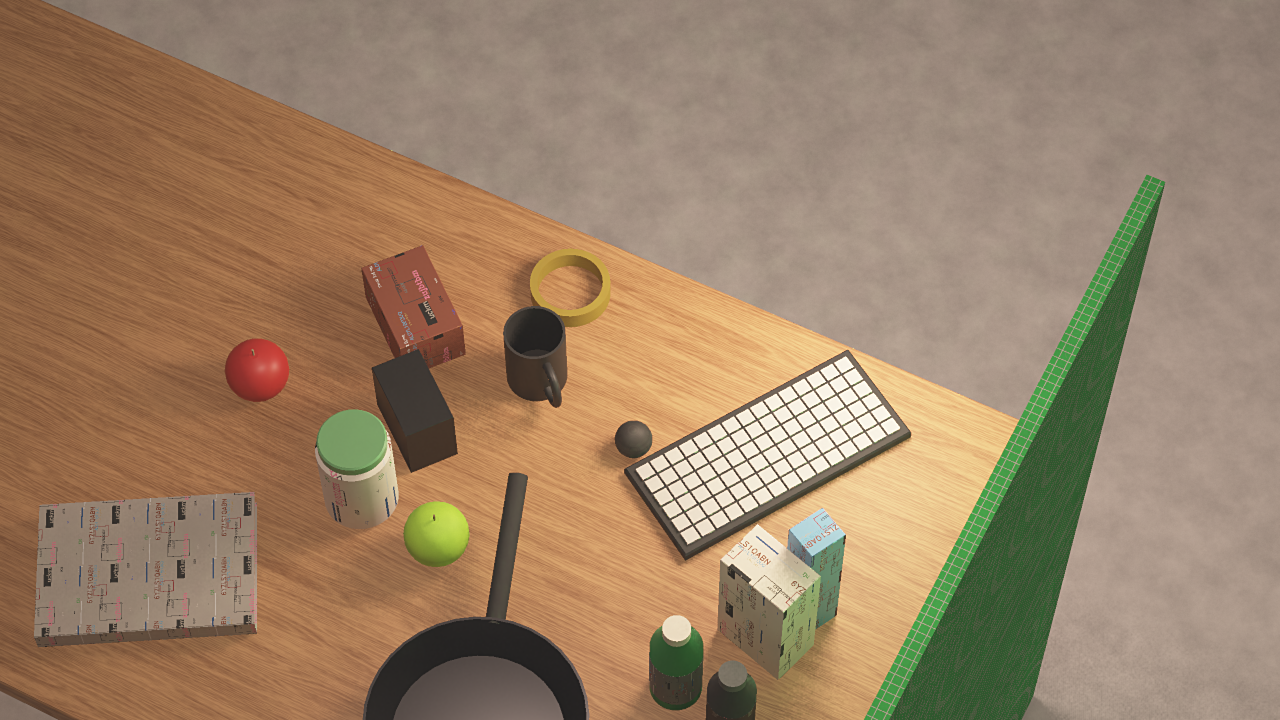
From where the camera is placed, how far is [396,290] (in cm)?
342.0

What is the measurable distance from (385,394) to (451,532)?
7.10 inches

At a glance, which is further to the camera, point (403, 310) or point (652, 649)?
point (403, 310)

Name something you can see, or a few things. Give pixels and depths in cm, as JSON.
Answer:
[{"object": "bottle", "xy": [731, 693], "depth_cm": 310.1}]

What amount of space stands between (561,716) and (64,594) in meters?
0.56

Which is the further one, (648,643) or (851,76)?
(851,76)

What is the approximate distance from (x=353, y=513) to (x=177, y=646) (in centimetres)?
23.9

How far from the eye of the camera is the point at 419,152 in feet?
14.50

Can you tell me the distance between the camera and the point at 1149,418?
4.18 metres

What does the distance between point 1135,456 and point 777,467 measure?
3.143 ft

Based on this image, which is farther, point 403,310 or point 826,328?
point 826,328

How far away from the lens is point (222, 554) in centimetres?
328.9

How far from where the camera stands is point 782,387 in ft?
11.19

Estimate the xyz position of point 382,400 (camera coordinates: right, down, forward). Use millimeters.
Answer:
(-289, 45, 3363)

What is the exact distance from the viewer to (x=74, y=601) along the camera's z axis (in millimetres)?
3260

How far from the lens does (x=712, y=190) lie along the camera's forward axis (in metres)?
4.38

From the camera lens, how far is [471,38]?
4530 mm

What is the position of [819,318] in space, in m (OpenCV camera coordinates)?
(0.256, -0.059, 4.268)
